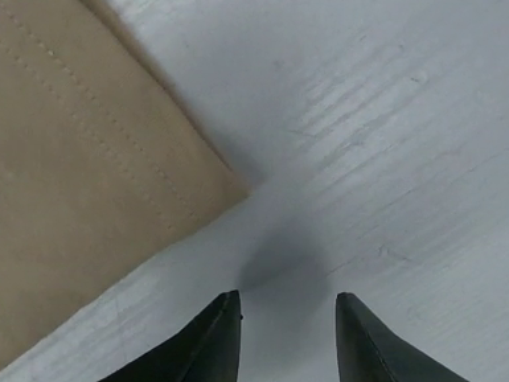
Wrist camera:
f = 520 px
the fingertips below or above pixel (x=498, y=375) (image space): above
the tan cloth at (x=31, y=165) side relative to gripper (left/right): left
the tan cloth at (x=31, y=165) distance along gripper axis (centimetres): 1.9
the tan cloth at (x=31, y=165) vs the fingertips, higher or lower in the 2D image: higher
